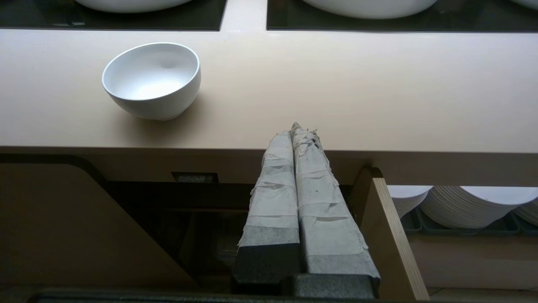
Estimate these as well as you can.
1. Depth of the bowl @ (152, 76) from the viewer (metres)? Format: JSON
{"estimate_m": 0.372}
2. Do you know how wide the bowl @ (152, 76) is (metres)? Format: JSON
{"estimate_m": 0.111}
